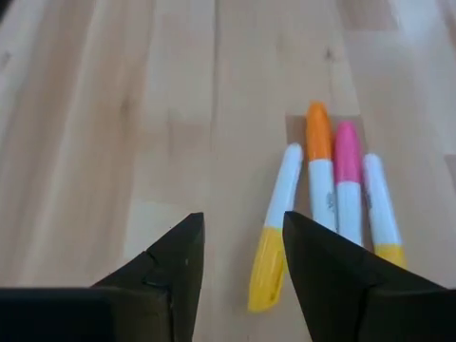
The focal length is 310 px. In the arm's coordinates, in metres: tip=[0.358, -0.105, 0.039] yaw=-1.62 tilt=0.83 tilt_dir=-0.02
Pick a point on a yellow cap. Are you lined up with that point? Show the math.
Yellow cap: pixel (268, 267)
Going straight down, the gripper lands at: (242, 257)
Error right in the picture ≈ 0.012 m
Error up in the picture ≈ -0.006 m
Picture right, in the arm's axes = (cos(yaw), sin(yaw)) = (cos(-1.62), sin(-1.62)) = (-0.049, -0.999)
Picture up, in the arm's axes = (-sin(yaw), cos(yaw)) = (0.999, -0.049)
Move = error right * picture right + error up * picture up = 0.012 * (-0.049, -0.999) + (-0.006) * (0.999, -0.049) = (-0.007, -0.012) m
Target = tip + move = (0.358, -0.105) + (-0.007, -0.012) = (0.351, -0.117) m
Length of the move = sqrt((-0.007)^2 + (-0.012)^2) = 0.014 m
Lined up (within 0.02 m)? 0.014 < 0.02, so yes
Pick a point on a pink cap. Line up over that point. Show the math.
Pink cap: pixel (348, 167)
Going straight down, the gripper lands at: (242, 257)
Error right in the picture ≈ 0.057 m
Error up in the picture ≈ 0.043 m
Picture right, in the arm's axes = (cos(yaw), sin(yaw)) = (cos(-1.62), sin(-1.62)) = (-0.049, -0.999)
Picture up, in the arm's axes = (-sin(yaw), cos(yaw)) = (0.999, -0.049)
Move = error right * picture right + error up * picture up = 0.057 * (-0.049, -0.999) + 0.043 * (0.999, -0.049) = (0.040, -0.059) m
Target = tip + move = (0.358, -0.105) + (0.040, -0.059) = (0.398, -0.164) m
Length of the move = sqrt(0.040^2 + (-0.059)^2) = 0.071 m
Lined up before the move (within 0.02 m)? 0.071 >= 0.02, so no
